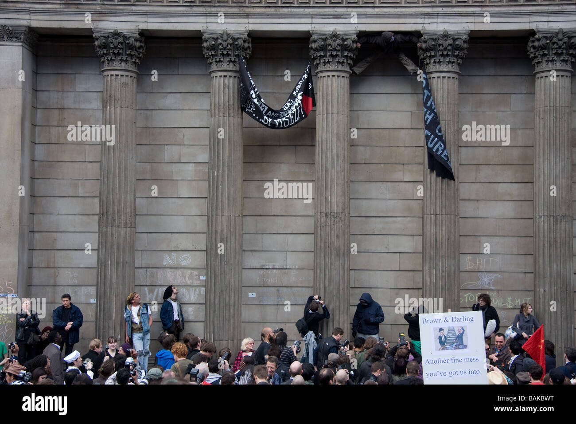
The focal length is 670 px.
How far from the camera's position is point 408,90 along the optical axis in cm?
2197

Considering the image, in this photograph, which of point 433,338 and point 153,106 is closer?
point 433,338

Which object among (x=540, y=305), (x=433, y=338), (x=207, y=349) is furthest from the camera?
(x=540, y=305)

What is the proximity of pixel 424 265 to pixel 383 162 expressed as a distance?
3.68 metres

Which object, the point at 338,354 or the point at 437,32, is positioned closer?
the point at 338,354

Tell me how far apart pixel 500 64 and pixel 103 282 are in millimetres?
14347

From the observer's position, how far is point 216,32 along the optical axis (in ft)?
68.1

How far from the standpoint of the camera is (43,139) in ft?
72.0

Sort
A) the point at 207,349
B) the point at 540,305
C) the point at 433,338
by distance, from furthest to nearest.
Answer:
the point at 540,305
the point at 207,349
the point at 433,338

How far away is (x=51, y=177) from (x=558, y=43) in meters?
16.4

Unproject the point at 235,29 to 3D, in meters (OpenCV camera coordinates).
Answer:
(-1.62, -5.62, 20.78)

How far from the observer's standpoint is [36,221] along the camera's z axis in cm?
2170

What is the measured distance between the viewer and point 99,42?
20625 millimetres

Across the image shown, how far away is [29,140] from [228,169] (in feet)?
21.4

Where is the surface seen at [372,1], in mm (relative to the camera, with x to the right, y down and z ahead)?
(2629, -6501, 20844)

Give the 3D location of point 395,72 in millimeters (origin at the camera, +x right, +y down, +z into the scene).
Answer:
(3505, -4579, 22031)

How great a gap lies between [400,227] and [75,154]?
428 inches

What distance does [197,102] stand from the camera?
72.5 feet

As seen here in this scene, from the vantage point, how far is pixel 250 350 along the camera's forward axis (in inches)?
548

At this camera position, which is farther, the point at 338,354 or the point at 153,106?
the point at 153,106

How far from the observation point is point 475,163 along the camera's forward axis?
2177cm

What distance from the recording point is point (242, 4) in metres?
20.9

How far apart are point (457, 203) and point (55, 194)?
12787mm
